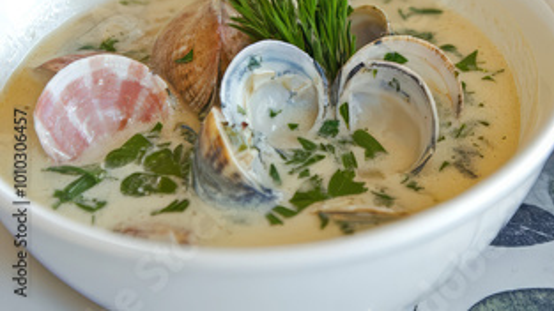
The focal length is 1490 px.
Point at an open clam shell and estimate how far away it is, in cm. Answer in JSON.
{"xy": [98, 106], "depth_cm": 36.8}
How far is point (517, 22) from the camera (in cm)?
40.3
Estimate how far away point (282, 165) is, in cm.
36.0
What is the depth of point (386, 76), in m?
0.374
